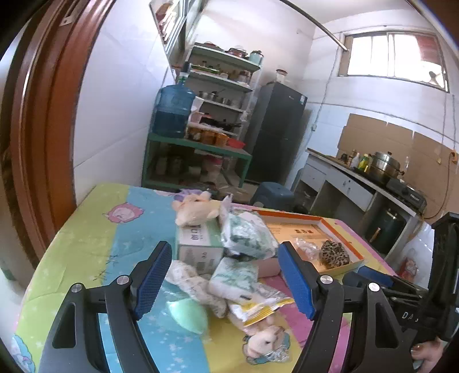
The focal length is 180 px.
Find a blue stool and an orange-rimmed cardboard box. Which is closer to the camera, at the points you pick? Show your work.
Blue stool: at (273, 196), depth ≈ 126.0 cm
Orange-rimmed cardboard box: at (286, 225), depth ≈ 49.0 cm
Depths: 49.0 < 126.0
Answer: orange-rimmed cardboard box
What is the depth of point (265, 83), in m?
2.346
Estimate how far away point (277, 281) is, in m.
0.284
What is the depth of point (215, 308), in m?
0.182
